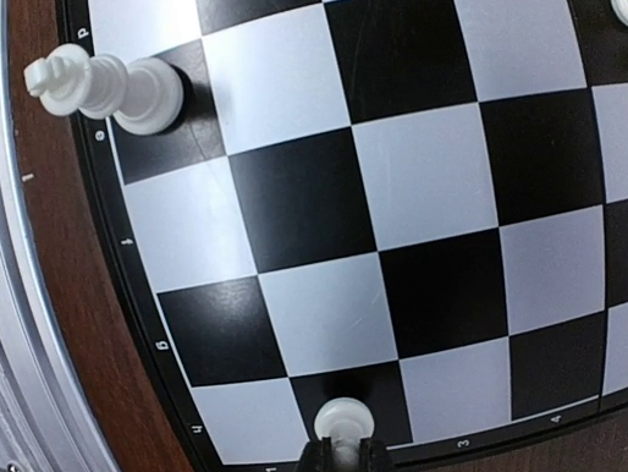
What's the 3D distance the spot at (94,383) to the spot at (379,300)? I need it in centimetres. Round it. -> 12 cm.
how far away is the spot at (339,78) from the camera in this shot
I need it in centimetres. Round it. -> 9 cm.
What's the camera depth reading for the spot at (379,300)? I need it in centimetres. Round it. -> 10 cm.
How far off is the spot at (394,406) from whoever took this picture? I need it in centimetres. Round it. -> 11 cm.
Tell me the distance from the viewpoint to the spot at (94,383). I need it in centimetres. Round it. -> 14 cm.
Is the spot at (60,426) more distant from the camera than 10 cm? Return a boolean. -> True
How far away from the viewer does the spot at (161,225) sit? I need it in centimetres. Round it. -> 11 cm.
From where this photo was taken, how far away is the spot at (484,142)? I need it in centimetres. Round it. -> 9 cm.
